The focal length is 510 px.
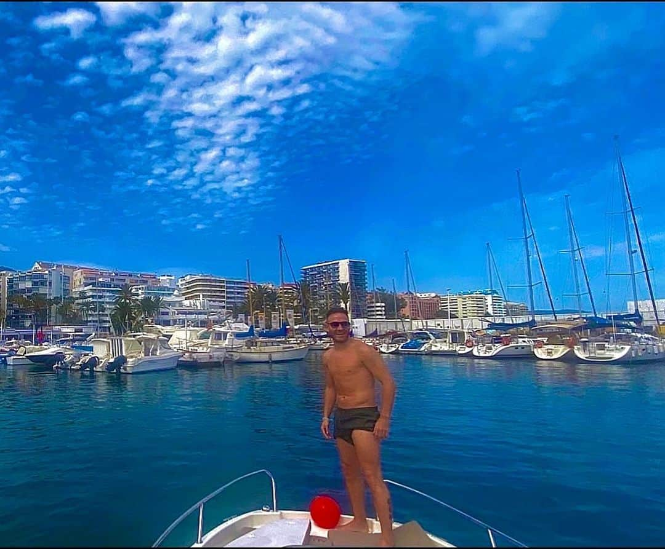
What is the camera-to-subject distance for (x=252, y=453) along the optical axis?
12.8m

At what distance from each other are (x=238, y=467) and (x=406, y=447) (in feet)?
14.0

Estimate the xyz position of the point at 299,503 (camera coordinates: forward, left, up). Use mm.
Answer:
(8664, 561, -3909)

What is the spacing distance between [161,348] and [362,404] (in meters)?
43.3

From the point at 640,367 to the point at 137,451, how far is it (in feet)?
123

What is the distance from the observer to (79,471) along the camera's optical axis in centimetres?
1097

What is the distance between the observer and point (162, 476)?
10.4 m

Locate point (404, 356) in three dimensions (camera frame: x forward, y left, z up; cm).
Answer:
(5934, -836, -955)

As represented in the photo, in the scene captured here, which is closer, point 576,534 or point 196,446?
point 576,534

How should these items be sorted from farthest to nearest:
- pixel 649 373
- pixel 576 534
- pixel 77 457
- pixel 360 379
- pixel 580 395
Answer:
pixel 649 373
pixel 580 395
pixel 77 457
pixel 576 534
pixel 360 379

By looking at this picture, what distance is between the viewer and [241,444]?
13906mm

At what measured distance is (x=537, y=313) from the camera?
5884cm

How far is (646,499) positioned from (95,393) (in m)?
27.4

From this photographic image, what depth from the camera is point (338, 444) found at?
4.60 m

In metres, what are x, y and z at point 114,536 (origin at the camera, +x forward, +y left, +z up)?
(2.30, 0.98, -1.18)

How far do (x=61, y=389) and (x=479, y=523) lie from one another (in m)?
32.5

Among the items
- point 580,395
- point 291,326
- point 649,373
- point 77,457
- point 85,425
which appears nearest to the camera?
point 77,457

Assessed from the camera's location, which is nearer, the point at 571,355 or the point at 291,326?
the point at 571,355

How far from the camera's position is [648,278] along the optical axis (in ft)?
141

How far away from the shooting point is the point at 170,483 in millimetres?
9789

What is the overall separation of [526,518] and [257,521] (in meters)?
4.44

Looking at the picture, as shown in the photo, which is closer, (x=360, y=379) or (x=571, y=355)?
(x=360, y=379)

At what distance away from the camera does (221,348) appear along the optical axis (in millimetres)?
49031
